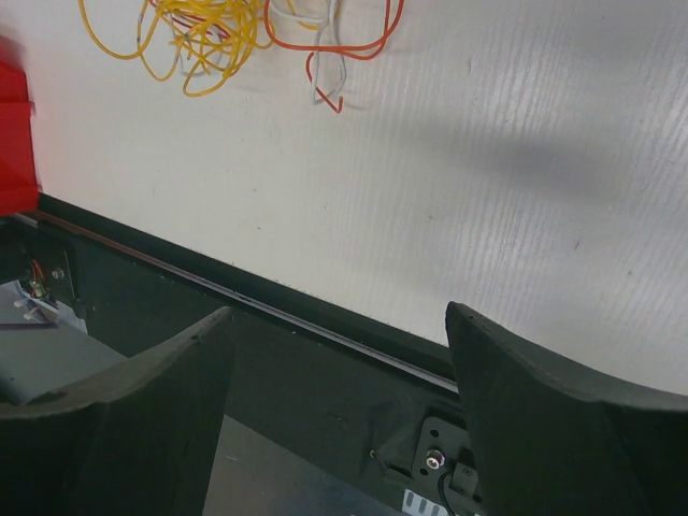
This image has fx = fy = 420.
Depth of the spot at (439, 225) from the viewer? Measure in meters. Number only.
0.250
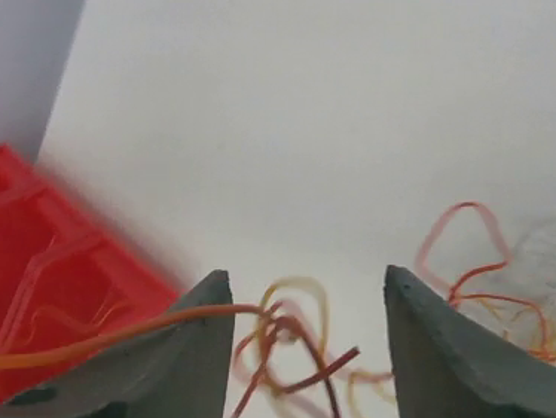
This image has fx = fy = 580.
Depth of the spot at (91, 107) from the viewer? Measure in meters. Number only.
0.651
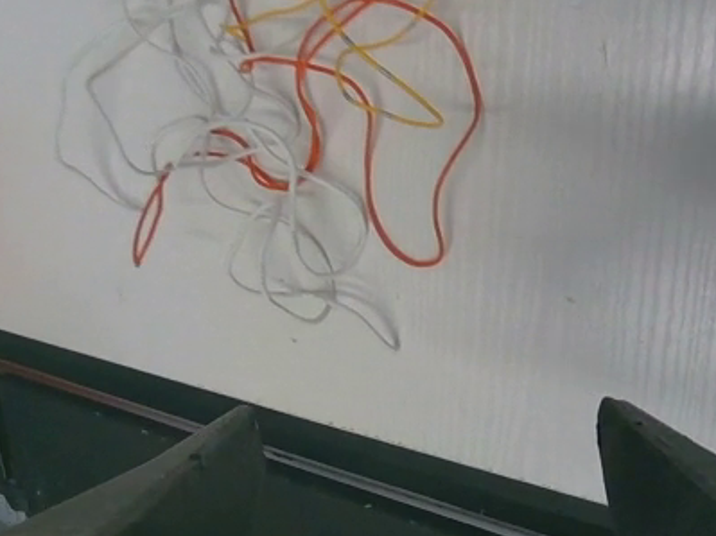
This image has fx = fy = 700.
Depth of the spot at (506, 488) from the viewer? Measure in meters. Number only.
0.286
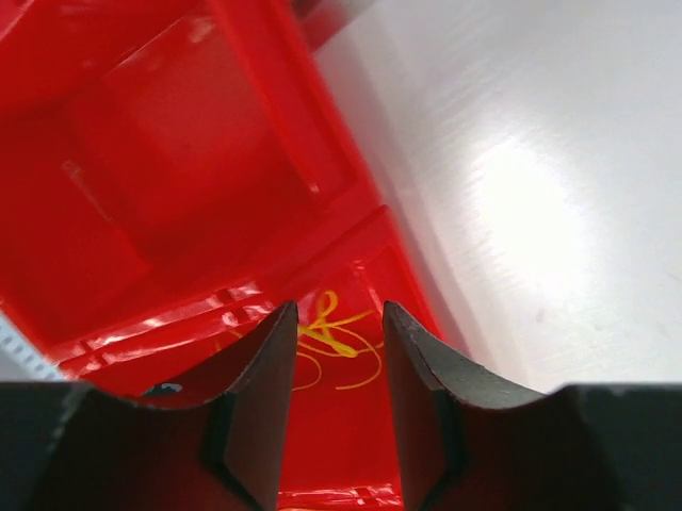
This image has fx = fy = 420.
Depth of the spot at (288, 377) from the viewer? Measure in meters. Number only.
0.125
